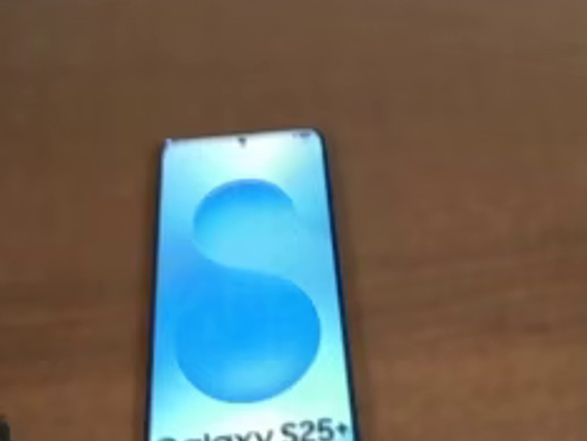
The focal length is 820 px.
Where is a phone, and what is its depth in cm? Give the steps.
Position in the image: (253, 404)
Edge pixels: (152, 316), (341, 301)
Size in pixels = sqrt((341 - 152)^2 + (316 - 301)^2) = 190 px
Real size ≈ 7.2 cm
Depth = focal length * real size / size in pixels = 820 * 7.2 / 190 = 31.1 cm
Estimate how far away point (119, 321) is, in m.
0.323
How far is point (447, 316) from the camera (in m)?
0.334
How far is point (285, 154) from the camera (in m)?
0.368
